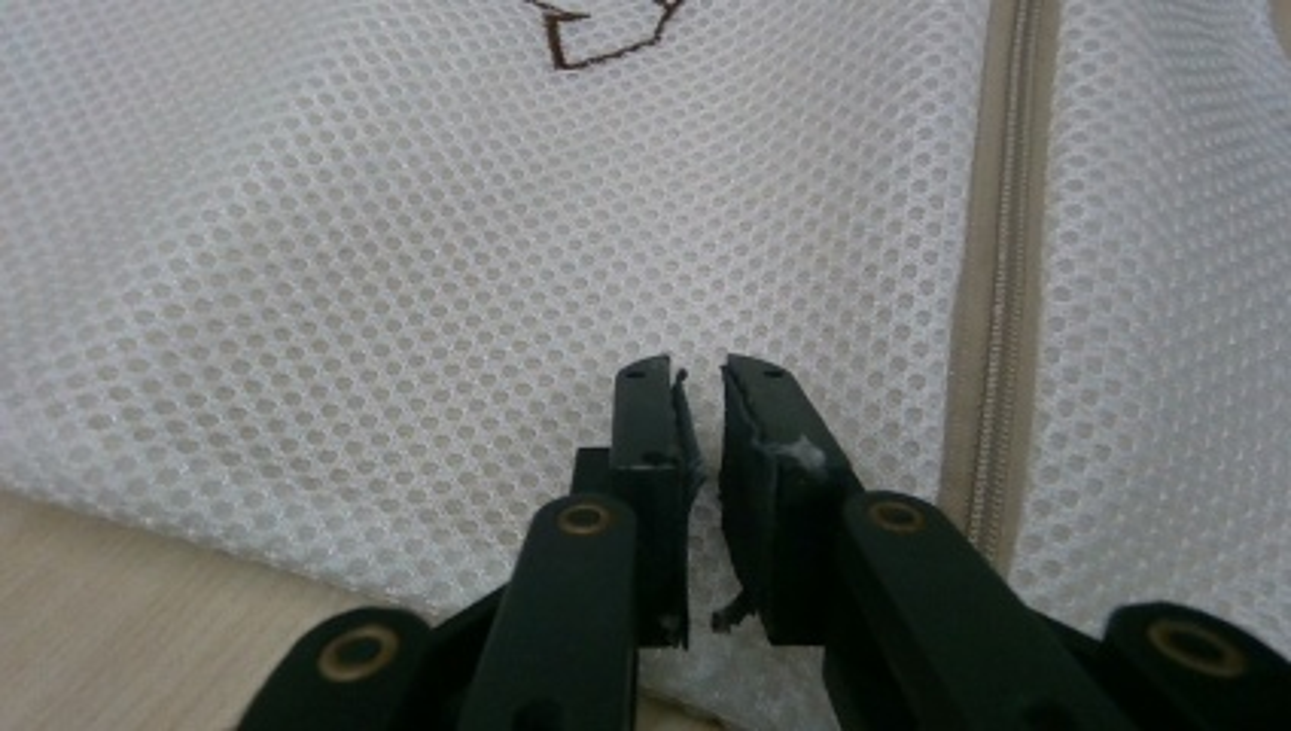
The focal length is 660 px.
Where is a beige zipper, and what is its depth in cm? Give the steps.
Position in the image: (997, 306)
Edge pixels: (965, 279), (1037, 285)
Apparent size = √((1037 - 965)² + (285 - 279)²) = 72 px
Real size ≈ 1.4 cm
Depth = focal length × real size / apparent size = 660 × 1.4 / 72 = 12.8 cm
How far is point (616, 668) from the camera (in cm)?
5.2
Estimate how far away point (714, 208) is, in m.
0.155
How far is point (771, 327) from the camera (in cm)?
12.9
